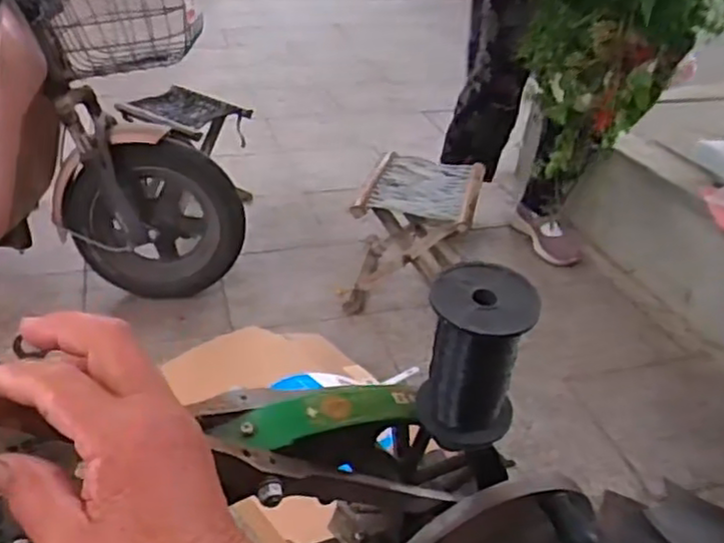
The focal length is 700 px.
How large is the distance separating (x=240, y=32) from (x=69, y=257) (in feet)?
3.91

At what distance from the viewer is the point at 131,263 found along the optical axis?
1.36 meters

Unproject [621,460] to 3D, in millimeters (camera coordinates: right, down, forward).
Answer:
(360, 263, 987)

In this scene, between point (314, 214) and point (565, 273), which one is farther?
point (314, 214)

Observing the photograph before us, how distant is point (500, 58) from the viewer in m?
1.34

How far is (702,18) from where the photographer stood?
111.3cm

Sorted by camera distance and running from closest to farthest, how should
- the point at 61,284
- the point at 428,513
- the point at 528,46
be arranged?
the point at 428,513, the point at 528,46, the point at 61,284

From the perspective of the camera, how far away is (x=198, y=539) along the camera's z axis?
0.26m

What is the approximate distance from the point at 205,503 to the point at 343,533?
0.888ft

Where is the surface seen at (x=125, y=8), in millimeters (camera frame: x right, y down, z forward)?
(-389, -433, 1136)

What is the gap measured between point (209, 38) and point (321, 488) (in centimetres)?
214.2

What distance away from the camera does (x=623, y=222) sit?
1335 millimetres

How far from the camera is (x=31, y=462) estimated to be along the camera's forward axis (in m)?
0.27

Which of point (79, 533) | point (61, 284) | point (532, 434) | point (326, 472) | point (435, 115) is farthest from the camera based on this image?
point (435, 115)

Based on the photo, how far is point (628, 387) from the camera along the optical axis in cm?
109.8

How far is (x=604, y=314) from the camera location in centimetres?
132.5

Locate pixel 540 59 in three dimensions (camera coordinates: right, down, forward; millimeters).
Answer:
(314, -374, 1250)

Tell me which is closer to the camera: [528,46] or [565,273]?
[528,46]

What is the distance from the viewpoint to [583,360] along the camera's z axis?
1221 millimetres

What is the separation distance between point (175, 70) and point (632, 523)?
197.6 cm

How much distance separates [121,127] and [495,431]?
1.03 metres

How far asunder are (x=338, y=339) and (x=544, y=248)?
47.6cm

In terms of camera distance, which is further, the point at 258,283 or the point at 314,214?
the point at 314,214
